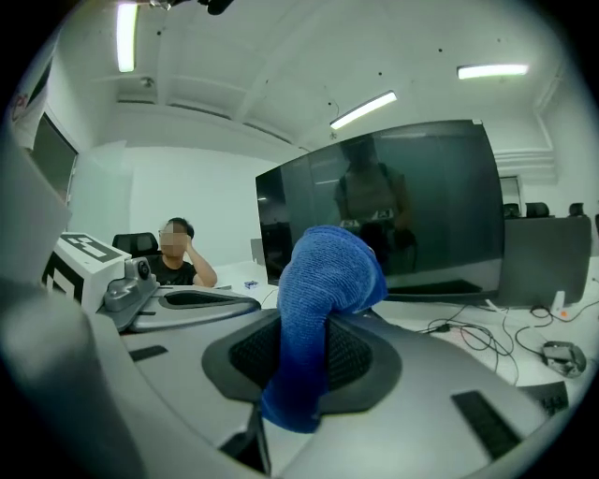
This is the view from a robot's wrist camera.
Estimate depth: the point at <253, 206>. Use metres. Just the number. 2.3
At what distance from the camera does the point at <305, 122> appear (metres)? Just the number. 2.5
How far are the point at <261, 262> and the point at <305, 122> from each other (metres)? Just the number. 3.0
Judge whether the point at <319, 136> lies more than 2 m away from the camera. Yes
Next, the distance between the point at <231, 125> and the point at <319, 136>. Use metres. Just the number. 2.0
The point at <253, 206> and the point at <420, 209>: distance (metres)? Just the number. 2.4
